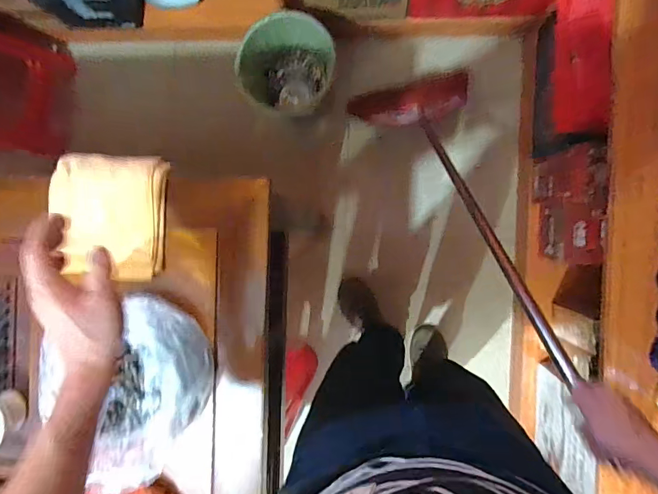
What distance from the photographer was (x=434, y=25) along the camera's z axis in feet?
3.906

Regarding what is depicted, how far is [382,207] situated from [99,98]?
1.046 metres

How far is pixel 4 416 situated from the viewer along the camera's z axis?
0.586 m

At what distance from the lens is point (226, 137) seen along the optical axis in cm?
159.6

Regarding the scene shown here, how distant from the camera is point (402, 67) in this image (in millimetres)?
1301

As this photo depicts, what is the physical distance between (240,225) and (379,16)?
89.9 centimetres

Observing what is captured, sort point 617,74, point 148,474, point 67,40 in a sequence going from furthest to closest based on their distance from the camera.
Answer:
point 67,40 > point 617,74 > point 148,474

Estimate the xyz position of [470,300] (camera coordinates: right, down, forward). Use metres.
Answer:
(0.429, 0.161, 1.282)

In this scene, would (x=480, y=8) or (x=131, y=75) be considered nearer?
(x=480, y=8)

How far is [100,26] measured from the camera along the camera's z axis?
49.41 inches

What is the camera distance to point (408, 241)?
132.5 centimetres

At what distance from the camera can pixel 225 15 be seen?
54.44 inches

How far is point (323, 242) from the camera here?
1.349m

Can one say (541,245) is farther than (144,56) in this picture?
No

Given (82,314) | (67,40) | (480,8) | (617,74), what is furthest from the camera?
(67,40)

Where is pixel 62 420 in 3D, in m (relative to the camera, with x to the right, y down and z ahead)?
(-0.215, 0.139, 0.328)

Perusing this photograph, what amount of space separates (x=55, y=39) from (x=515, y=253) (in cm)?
164.4

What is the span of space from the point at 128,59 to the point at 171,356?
4.077 ft

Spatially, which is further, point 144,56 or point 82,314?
point 144,56

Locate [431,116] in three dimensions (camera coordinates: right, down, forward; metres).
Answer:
(0.289, -0.370, 1.156)

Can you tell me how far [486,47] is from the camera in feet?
4.023

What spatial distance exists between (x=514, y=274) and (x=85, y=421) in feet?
2.063

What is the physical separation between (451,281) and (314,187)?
52.4 cm
